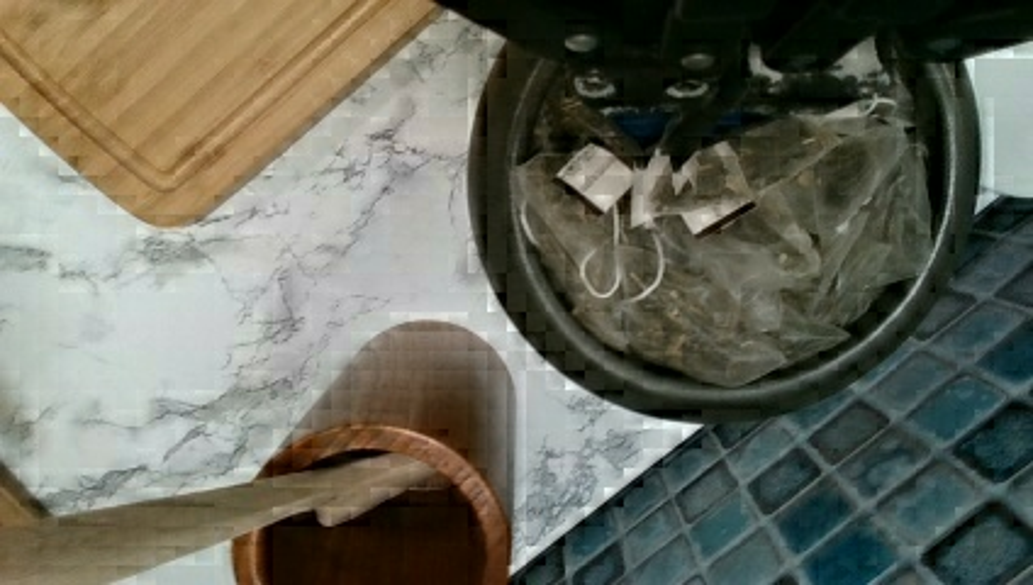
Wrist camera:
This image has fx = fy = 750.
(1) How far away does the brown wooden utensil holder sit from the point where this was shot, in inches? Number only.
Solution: 10.8
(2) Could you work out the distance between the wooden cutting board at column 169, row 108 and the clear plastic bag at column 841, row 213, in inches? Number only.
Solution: 11.3
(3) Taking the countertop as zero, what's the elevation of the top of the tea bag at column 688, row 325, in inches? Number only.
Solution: 6.0
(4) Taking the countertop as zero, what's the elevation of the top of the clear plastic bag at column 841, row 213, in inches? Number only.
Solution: 6.0
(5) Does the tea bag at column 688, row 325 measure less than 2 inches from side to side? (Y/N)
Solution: Y
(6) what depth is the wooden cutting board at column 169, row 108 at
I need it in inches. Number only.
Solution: 13.4
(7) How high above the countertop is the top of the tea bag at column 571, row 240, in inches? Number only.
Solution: 5.8
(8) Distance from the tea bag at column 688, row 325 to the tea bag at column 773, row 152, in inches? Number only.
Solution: 2.2
